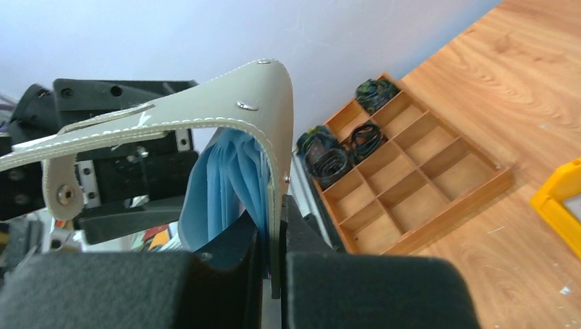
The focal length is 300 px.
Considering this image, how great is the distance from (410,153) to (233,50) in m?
0.401

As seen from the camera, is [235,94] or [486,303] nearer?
[235,94]

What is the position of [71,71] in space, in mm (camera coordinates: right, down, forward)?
(-411, -173, 555)

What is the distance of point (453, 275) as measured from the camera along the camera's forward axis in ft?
0.107

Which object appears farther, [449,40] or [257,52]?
[449,40]

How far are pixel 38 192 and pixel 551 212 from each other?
1.706 feet

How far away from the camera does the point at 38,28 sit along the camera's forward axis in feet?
1.637

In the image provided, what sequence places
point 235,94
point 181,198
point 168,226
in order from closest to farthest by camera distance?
point 235,94, point 181,198, point 168,226

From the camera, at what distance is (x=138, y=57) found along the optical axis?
0.563 m

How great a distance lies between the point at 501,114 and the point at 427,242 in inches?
9.72

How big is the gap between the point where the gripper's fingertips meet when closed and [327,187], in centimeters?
45.8

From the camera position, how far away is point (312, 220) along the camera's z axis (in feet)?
2.048

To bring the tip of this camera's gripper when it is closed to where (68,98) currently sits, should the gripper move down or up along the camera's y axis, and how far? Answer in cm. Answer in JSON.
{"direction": "up", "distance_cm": 6.4}

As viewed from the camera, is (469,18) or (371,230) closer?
(371,230)

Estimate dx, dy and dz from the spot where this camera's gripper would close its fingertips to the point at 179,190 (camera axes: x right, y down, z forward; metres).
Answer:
(-0.087, 0.004, 0.105)

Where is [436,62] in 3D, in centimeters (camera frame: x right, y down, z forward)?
(32.0, -21.7, 63.1)

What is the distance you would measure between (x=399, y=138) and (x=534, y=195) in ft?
0.731

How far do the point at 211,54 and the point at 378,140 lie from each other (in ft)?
1.210

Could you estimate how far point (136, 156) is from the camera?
9.48 inches

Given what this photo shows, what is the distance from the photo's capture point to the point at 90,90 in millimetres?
207

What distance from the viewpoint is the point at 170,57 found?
0.575 metres

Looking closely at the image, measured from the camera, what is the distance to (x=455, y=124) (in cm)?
52.9

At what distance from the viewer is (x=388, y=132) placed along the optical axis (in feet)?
2.012

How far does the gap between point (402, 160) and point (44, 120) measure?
20.87 inches

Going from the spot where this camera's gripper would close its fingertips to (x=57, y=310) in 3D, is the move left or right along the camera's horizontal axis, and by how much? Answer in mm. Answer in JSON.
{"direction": "left", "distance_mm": 18}

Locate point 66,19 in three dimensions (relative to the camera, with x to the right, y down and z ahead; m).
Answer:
(-0.379, -0.246, 0.501)

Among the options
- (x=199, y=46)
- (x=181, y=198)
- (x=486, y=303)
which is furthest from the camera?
(x=199, y=46)
